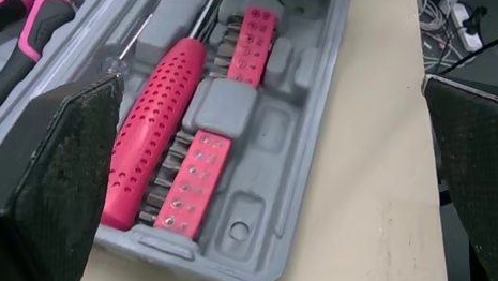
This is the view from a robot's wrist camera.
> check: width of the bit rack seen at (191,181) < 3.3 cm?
yes
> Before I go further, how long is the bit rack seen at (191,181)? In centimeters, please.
4.4
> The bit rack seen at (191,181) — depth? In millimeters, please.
170
